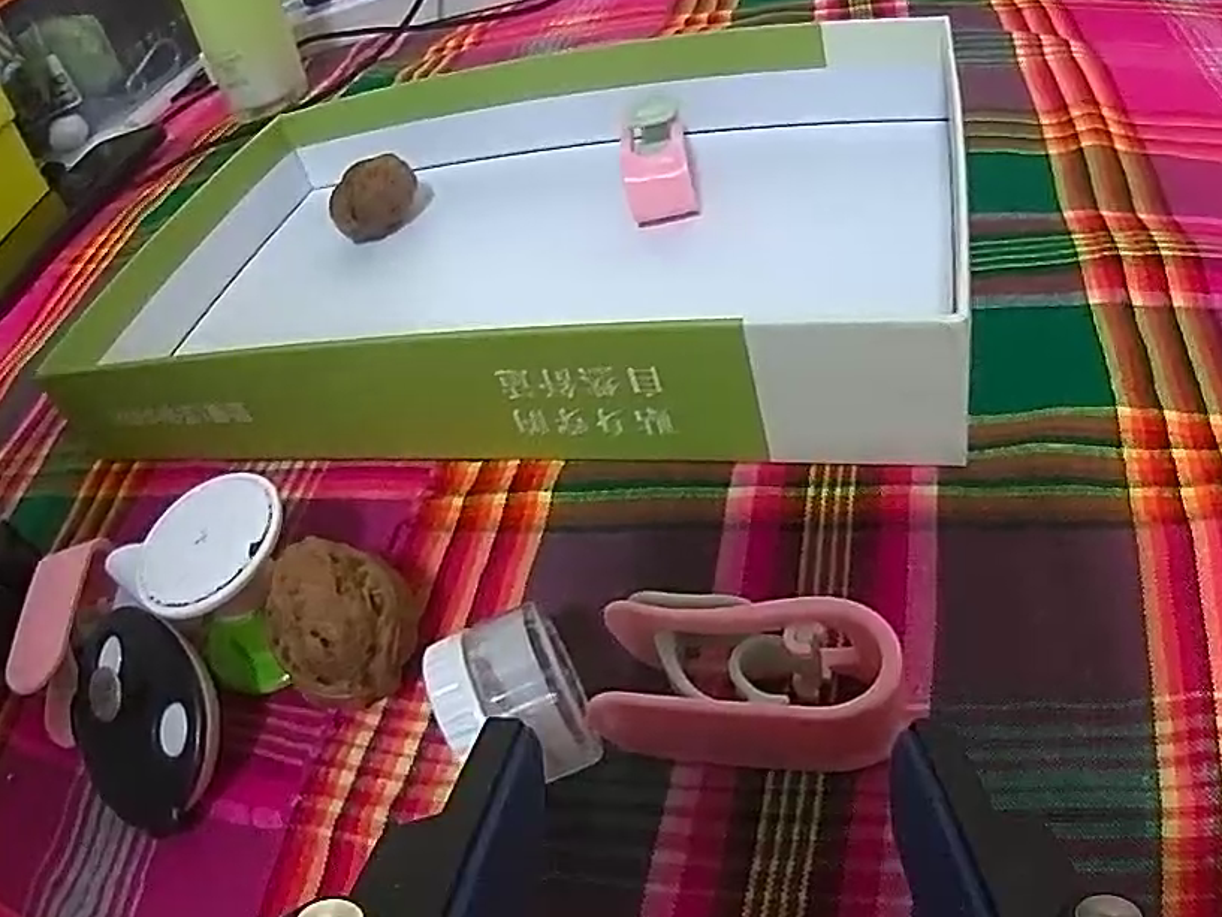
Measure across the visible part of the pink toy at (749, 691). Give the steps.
Real size ≈ 2.5 cm
Endpoints: (747, 766), (753, 603)
Apparent size = √((753 − 747)² + (766 − 603)²) = 163 px
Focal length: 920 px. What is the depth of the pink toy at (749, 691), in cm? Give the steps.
Distance from the camera = focal length × real size ÷ apparent size = 920 × 2.5 ÷ 163 = 14.1 cm
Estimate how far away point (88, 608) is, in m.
0.167
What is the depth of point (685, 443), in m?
0.179
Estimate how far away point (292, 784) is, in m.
0.152
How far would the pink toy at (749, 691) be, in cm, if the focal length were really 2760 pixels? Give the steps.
Distance from the camera = focal length × real size ÷ apparent size = 2760 × 2.5 ÷ 163 = 42.3 cm
